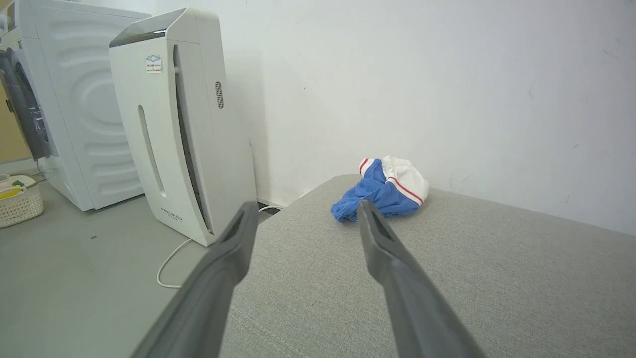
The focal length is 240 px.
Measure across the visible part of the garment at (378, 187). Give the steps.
Real size: about 15.7 cm
Opposite edges: (346, 191), (428, 182)
Apparent size = sqrt((428 - 346)^2 + (191 - 182)^2) = 82 px
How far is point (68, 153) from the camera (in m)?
1.034
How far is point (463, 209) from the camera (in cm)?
45.4
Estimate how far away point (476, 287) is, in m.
0.287
